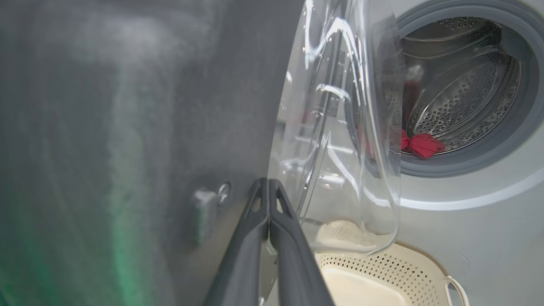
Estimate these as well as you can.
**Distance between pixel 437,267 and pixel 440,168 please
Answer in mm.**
223 millimetres

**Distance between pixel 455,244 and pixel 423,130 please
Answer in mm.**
279 millimetres

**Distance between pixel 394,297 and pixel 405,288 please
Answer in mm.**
37 millimetres

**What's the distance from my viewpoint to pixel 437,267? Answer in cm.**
44 centimetres

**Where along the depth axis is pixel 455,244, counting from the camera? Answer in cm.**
47 centimetres

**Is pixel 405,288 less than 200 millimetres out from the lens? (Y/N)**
N

